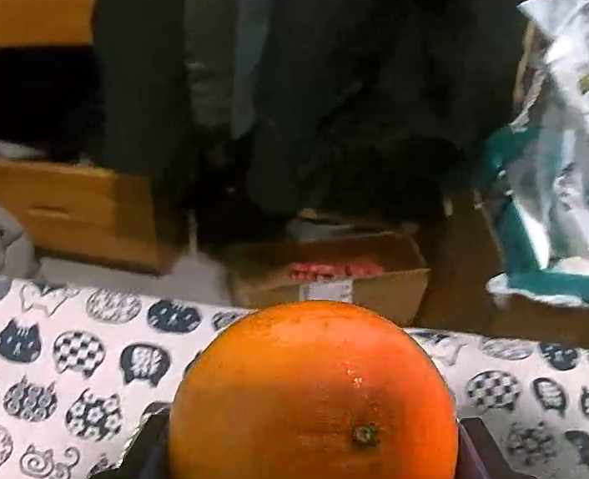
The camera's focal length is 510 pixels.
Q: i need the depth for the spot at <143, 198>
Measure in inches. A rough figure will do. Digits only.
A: 30
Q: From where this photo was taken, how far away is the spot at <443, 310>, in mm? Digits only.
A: 701
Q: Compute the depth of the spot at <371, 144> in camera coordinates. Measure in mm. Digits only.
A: 628
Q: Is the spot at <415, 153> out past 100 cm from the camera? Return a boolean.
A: False
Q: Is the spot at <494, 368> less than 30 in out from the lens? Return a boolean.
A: True
